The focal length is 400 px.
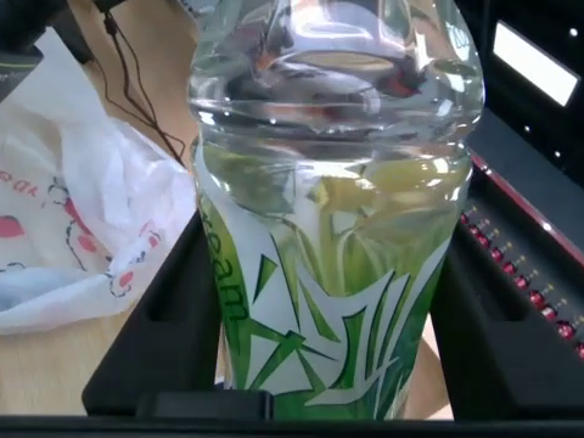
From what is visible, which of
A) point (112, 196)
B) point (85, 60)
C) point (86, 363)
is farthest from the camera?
point (85, 60)

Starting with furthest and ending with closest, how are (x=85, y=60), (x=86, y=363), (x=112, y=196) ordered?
(x=85, y=60), (x=112, y=196), (x=86, y=363)

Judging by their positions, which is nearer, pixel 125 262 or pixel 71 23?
pixel 125 262

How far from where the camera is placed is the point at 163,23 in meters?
0.79

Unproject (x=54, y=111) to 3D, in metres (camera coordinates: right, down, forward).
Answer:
(-0.204, -0.092, 0.338)

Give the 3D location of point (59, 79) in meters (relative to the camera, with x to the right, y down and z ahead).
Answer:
(-0.201, -0.120, 0.341)

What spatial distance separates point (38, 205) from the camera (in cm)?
28.1

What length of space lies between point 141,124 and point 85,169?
11.91 inches

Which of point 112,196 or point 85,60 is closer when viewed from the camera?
point 112,196

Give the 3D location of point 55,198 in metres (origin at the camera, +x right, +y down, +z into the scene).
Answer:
(-0.180, -0.015, 0.300)

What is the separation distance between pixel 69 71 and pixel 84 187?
4.34 inches

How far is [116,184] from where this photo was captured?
13.03 inches

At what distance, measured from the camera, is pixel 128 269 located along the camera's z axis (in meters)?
0.26

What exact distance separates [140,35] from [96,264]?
66.1 cm

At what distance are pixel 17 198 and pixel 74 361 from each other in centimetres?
12.8

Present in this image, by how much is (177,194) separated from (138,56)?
563mm

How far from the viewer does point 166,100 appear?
0.71 m

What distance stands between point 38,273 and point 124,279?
0.05 m

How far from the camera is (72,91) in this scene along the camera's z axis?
0.35m

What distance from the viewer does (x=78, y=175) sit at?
325mm

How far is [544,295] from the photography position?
1.74 metres

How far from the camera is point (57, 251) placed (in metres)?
0.26

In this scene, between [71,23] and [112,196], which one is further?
[71,23]
